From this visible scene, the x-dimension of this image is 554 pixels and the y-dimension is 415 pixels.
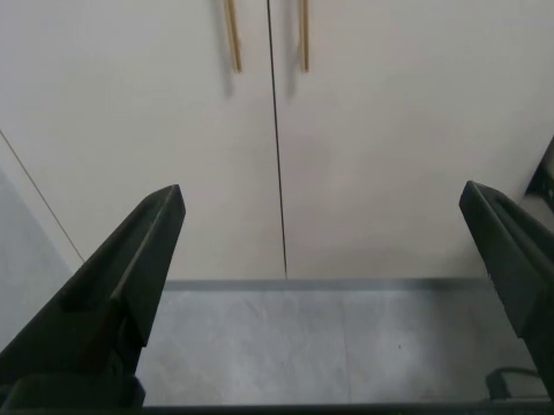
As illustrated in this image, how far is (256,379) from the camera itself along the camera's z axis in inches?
31.28

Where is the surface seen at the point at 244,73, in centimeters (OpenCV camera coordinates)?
(-4.3, -18.0, 50.6)

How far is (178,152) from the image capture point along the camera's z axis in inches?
23.62

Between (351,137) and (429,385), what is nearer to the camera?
(351,137)

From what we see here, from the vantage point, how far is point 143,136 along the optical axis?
58.2 centimetres

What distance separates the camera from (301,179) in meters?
0.631

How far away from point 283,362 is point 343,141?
51.4 centimetres

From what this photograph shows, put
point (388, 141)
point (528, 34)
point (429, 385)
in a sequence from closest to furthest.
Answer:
point (528, 34) → point (388, 141) → point (429, 385)

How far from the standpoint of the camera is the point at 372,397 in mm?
732

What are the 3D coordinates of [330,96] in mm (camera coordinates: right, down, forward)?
(76, -156, 524)

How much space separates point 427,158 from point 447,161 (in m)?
0.034

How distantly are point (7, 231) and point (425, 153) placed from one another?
2.312ft

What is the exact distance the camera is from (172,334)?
886mm

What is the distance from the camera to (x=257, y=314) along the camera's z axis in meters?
0.917

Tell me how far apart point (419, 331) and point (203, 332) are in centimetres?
50.2

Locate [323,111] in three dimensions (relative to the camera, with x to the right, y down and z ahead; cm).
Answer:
(6.8, -13.9, 54.0)

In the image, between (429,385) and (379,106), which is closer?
(379,106)

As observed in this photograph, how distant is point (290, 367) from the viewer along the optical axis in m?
0.809

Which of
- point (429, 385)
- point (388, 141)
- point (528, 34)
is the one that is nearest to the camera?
point (528, 34)

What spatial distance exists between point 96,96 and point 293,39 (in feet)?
0.941

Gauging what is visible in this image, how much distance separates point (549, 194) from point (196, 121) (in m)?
0.575

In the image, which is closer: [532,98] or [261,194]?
[532,98]

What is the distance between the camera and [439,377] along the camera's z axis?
76.3cm
